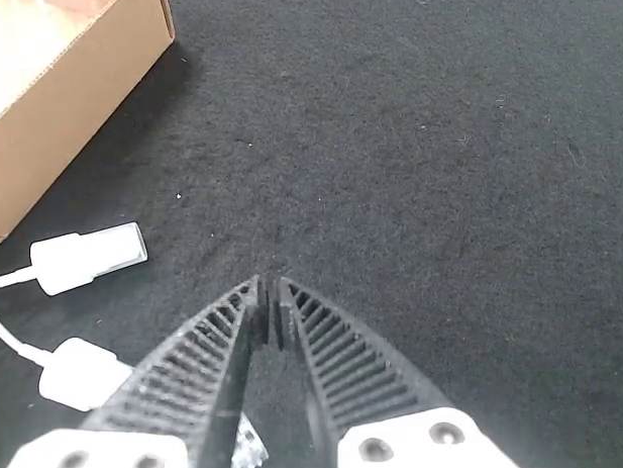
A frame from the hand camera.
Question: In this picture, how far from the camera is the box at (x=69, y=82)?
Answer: 25.4cm

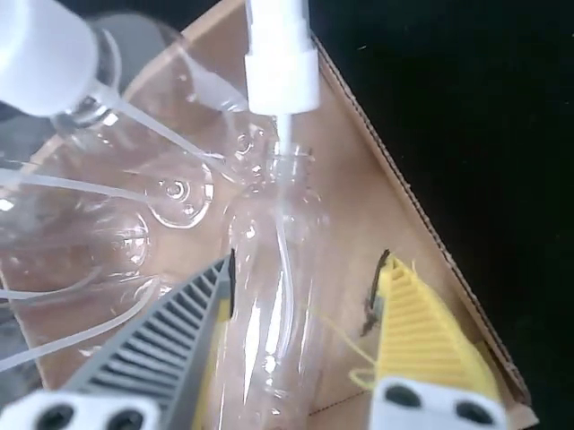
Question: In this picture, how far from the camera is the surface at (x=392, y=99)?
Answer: 16.9cm

